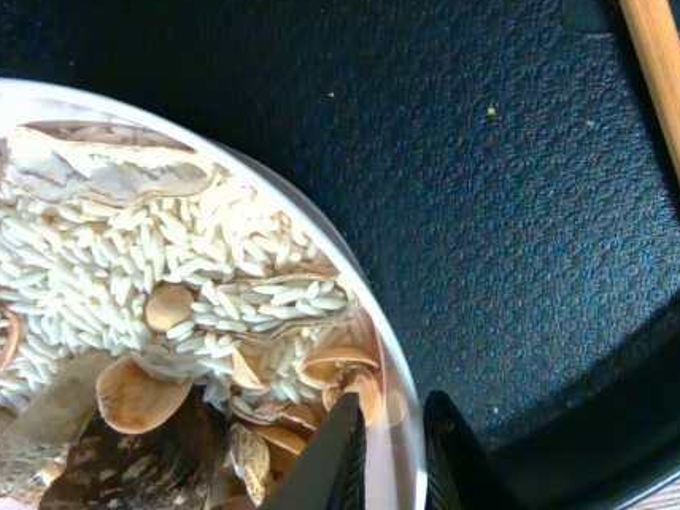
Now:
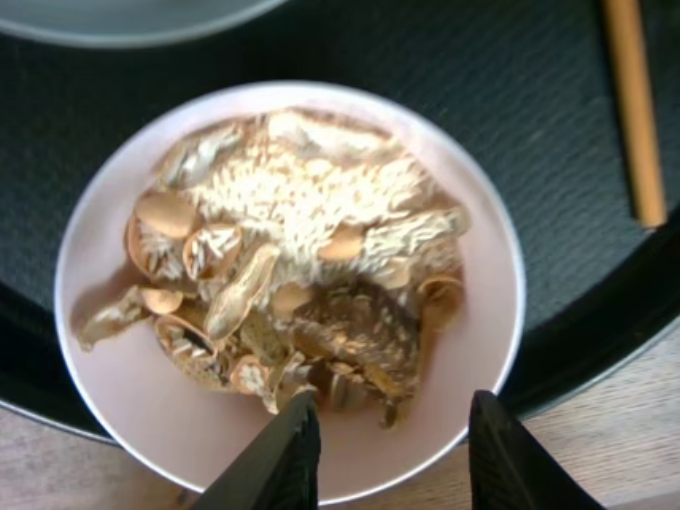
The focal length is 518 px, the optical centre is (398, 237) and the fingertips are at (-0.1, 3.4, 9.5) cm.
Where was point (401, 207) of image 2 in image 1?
[248, 253]
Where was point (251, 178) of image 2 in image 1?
[7, 236]
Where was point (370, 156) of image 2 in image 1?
[175, 183]
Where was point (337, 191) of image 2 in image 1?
[136, 240]
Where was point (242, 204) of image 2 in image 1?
[4, 273]
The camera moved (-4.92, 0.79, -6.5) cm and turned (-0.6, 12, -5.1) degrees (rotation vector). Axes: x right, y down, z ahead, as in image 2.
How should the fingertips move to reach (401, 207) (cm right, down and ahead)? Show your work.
Same point in image 1: (248, 253)
Lens distortion: small
With the camera's turn undone = (248, 253) rotated by (0.6, -12, 5.1) degrees = (120, 229)
Shift in x = 120 - 401 = -281 px
Pixels from centre = 120 - 398 = -278 px
Depth = (focal length * move right - pixels from centre * move ahead) / shift = (518 * (-4.92) - (-278) * (-6.5)) / (-281) = (-2548.56 - 1807) / (-281) = -4355.56 / (-281) = 15.5 cm
Right of the camera = (x - centre x) * depth / focal length = (401 - 398) * 15.5 / 518 = 0.1 cm
Down from the camera = (y - centre y) * depth / focal length = (207 - 237) * 15.5 / 518 = -0.9 cm
From the fingertips = (right, down, depth) - fingertips = (0.1, -0.9, 15.5) - (-0.1, 3.4, 9.5) = (0.2, -4.3, 6.0) cm
Would closing now pinch that exact spot? no
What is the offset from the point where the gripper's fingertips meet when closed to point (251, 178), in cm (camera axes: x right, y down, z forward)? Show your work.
Same point in image 1: (7, 236)
Lens distortion: small
With the camera's turn undone = (7, 236) rotated by (0.6, -12, 5.1) degrees = (-197, 182)
Shift in x = -197 - 251 = -448 px
Pixels from centre = -197 - 398 = -595 px
Depth = (focal length * move right - pixels from centre * move ahead) / shift = (518 * (-4.92) - (-595) * (-6.5)) / (-448) = (-2548.56 - 3867.5) / (-448) = -6416.06 / (-448) = 14.3 cm
Right of the camera = (x - centre x) * depth / focal length = (251 - 398) * 14.3 / 518 = -4.1 cm
Down from the camera = (y - centre y) * depth / focal length = (178 - 237) * 14.3 / 518 = -1.6 cm
From the fingertips = (right, down, depth) - fingertips = (-4.1, -1.6, 14.3) - (-0.1, 3.4, 9.5) = (-4.0, -5.0, 4.8) cm
Would closing now pinch that exact spot? no
